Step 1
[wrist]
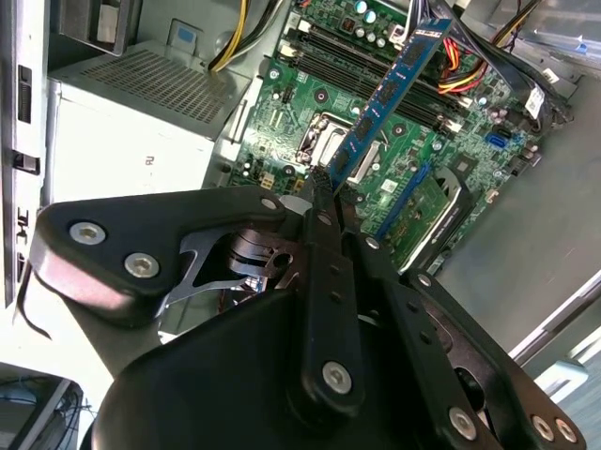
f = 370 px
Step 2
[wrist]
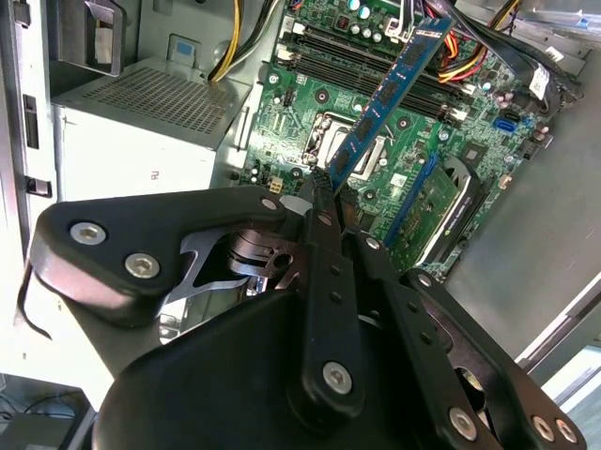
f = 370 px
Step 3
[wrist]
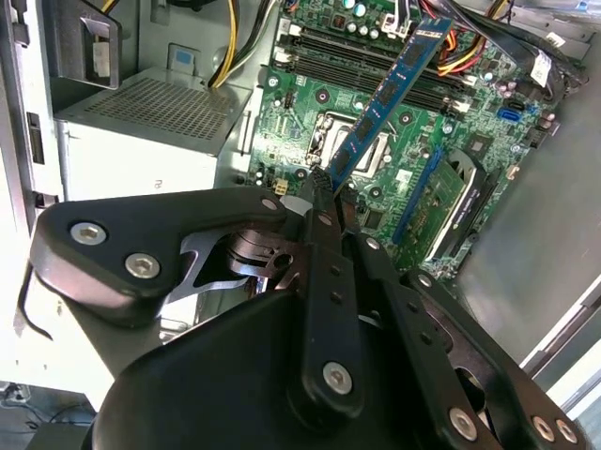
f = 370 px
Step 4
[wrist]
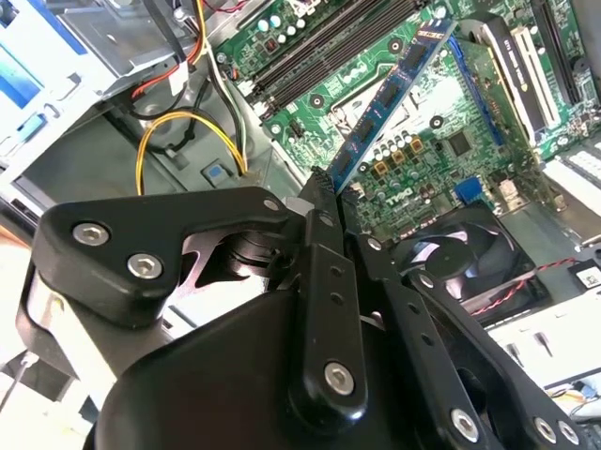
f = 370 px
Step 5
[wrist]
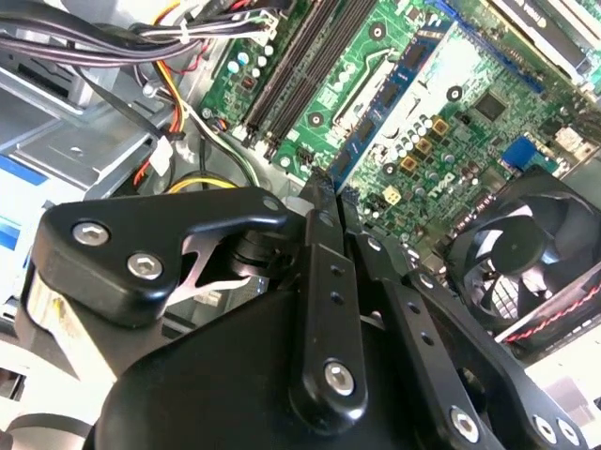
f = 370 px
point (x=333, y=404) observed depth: 6 cm
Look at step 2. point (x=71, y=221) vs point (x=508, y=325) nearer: Point (x=71, y=221)
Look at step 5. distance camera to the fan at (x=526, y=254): 22 cm
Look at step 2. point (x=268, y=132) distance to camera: 33 cm
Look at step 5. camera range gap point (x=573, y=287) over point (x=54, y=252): 12 cm
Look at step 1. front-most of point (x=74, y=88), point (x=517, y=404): Point (x=517, y=404)
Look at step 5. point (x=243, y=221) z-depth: 10 cm
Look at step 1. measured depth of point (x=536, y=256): 29 cm
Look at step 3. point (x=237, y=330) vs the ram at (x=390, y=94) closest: Point (x=237, y=330)
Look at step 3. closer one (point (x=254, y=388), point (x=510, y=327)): Point (x=254, y=388)
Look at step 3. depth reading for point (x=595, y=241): 26 cm
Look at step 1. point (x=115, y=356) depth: 6 cm
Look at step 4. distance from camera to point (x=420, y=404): 7 cm
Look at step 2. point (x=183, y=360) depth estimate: 6 cm
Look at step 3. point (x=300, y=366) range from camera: 7 cm
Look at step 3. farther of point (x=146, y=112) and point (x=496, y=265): Point (x=496, y=265)
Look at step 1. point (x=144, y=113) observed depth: 18 cm
